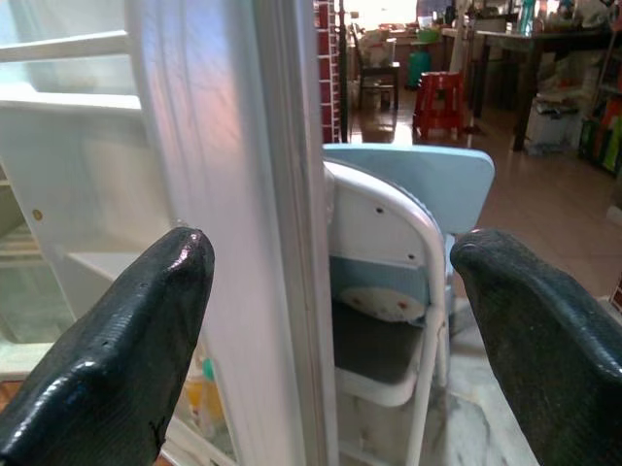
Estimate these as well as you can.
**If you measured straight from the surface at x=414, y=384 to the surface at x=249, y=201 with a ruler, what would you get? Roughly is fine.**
Roughly 48cm.

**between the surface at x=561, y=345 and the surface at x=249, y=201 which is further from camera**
The surface at x=249, y=201.

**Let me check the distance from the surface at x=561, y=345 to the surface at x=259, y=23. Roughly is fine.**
Roughly 24cm.

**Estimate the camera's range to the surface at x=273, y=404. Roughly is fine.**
Roughly 41cm.

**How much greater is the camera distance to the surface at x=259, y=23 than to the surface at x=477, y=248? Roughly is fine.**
Roughly 15cm.

